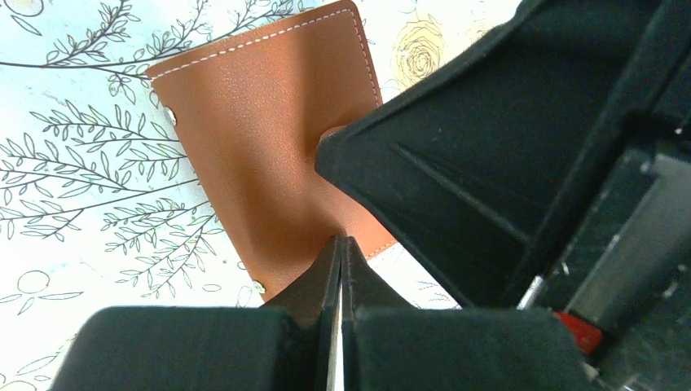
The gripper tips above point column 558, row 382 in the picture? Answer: Yes.
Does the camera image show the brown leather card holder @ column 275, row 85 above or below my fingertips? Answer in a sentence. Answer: The brown leather card holder @ column 275, row 85 appears above the fingertips in the camera image.
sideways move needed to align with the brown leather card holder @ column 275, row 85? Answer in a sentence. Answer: The off-center distance of the brown leather card holder from the gripper centerline is 2.3 cm left.
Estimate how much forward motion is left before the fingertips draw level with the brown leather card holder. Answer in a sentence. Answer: The fingertips would come level with the brown leather card holder after a forward move of 2.6 cm.
